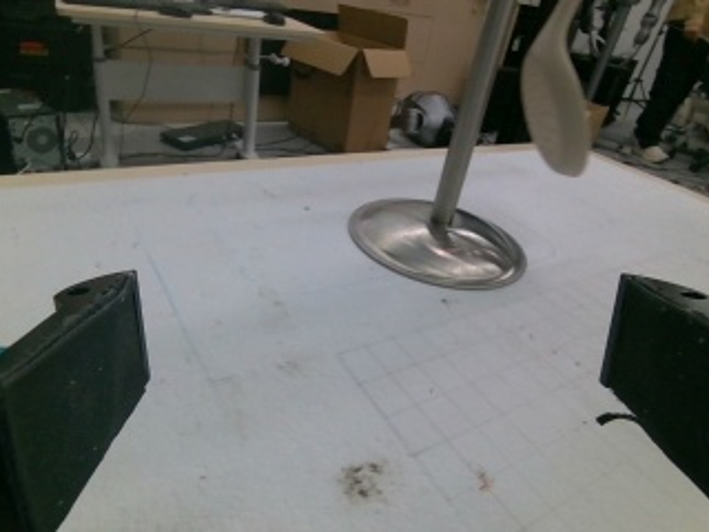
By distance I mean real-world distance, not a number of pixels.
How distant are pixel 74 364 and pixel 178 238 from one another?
0.306 meters

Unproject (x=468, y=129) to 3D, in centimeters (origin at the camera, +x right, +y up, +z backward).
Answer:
(8.4, 10.1, -36.1)

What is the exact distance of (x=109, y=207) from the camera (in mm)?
374

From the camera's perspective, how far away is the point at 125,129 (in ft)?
7.540

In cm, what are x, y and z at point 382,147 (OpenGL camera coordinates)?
(14.2, 62.4, -254.6)

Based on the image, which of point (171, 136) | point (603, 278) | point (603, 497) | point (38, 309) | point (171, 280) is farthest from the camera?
point (171, 136)

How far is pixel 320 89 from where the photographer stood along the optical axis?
2.413 m

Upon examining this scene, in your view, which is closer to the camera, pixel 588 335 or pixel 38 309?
pixel 38 309

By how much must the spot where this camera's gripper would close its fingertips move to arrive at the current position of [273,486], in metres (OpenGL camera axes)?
(-0.037, -0.085, -0.085)

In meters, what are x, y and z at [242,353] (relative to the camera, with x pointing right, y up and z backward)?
(-0.062, -0.048, -0.262)

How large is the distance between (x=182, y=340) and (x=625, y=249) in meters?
0.410

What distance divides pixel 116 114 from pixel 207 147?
50.9 centimetres

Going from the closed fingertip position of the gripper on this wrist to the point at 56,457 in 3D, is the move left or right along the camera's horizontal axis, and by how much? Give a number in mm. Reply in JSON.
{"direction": "left", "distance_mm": 41}

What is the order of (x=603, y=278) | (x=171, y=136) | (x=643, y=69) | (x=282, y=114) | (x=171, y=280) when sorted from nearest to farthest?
(x=171, y=280) < (x=603, y=278) < (x=171, y=136) < (x=282, y=114) < (x=643, y=69)

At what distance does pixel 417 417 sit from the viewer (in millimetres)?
244

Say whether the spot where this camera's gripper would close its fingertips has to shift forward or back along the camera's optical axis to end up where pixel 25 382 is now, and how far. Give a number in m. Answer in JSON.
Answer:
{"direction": "back", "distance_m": 0.062}

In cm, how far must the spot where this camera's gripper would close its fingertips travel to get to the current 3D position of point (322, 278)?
22.5

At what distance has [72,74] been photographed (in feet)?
7.395

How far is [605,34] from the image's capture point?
10.711 feet

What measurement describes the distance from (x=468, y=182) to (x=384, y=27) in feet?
6.965

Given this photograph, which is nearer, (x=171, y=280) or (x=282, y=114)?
(x=171, y=280)

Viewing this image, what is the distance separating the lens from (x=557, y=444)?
246 millimetres

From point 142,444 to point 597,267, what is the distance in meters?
0.380

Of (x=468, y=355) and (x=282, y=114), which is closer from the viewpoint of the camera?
(x=468, y=355)

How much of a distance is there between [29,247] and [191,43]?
78.98 inches

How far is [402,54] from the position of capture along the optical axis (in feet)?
7.527

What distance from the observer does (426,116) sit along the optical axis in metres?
2.646
